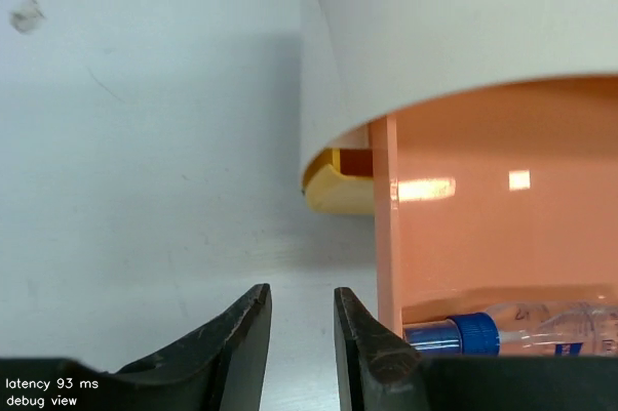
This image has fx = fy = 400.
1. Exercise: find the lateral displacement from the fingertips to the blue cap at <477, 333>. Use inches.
right 3.1
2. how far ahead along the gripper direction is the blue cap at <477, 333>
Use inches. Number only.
0.2
